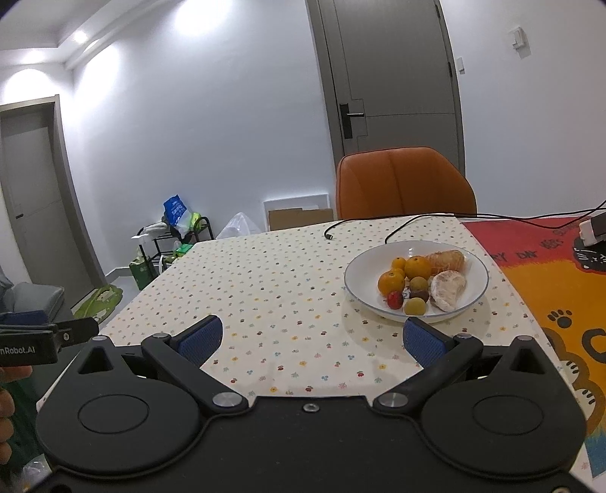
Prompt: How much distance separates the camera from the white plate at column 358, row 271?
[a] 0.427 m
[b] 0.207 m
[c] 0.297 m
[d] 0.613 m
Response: a

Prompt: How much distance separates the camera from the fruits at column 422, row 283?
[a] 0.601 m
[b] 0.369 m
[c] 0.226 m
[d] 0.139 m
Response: b

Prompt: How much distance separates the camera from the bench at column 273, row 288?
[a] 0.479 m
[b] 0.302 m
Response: a

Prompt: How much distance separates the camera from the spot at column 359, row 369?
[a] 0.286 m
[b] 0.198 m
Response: a

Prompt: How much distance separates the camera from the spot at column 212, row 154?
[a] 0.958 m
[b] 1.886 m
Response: b

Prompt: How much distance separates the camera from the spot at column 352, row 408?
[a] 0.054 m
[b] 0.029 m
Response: a

